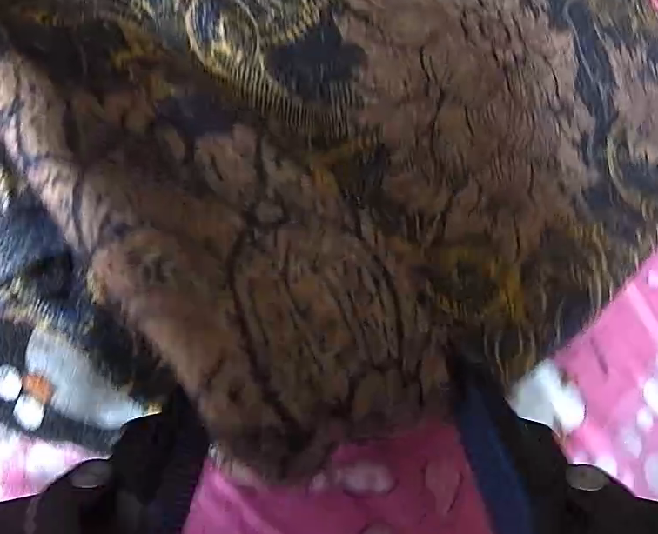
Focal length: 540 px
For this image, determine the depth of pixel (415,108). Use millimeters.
174 mm.

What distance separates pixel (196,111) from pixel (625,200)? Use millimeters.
196 mm.

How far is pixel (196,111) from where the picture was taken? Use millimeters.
123 mm.

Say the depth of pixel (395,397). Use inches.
4.6 in.

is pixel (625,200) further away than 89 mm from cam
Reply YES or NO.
YES.

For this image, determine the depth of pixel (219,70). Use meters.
0.136 m.

